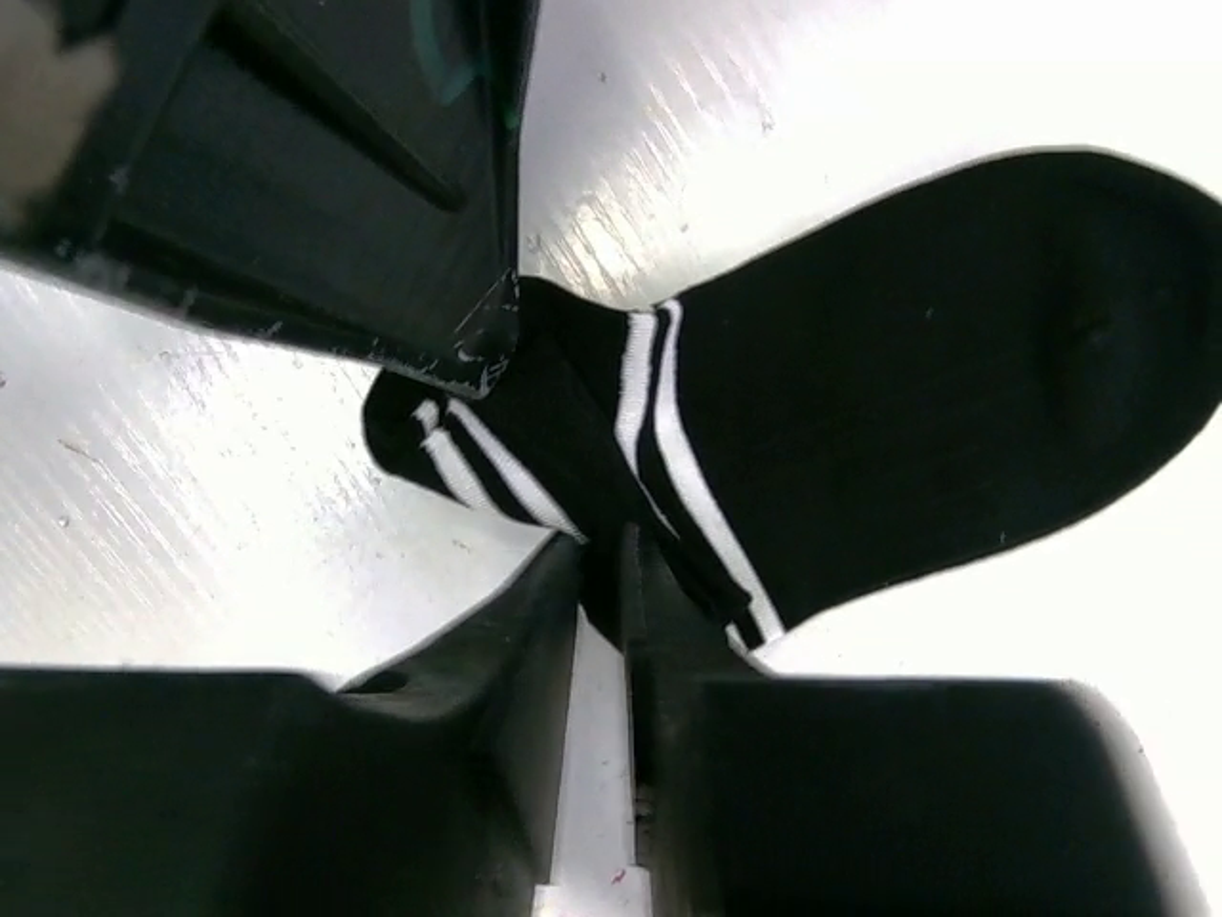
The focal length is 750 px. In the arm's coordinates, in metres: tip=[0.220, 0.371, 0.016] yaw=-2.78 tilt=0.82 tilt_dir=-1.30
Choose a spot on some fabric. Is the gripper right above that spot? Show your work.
Fabric: at (936, 381)
Going straight down, the gripper lands at: (599, 546)
Error right in the image ≈ 0.070 m
Error up in the image ≈ 0.033 m
Image right, in the arm's axes = (cos(yaw), sin(yaw)) = (cos(-2.78), sin(-2.78)) = (-0.935, -0.354)
Image up, in the arm's axes = (-sin(yaw), cos(yaw)) = (0.354, -0.935)
Move = error right × image right + error up × image up = 0.070 × (-0.935, -0.354) + 0.033 × (0.354, -0.935) = (-0.054, -0.056) m
Target = tip + move = (0.220, 0.371) + (-0.054, -0.056) = (0.166, 0.315) m
Length of the move = √((-0.054)² + (-0.056)²) = 0.078 m
Lined up (within 0.02 m)? 0.078 ≥ 0.02, so no
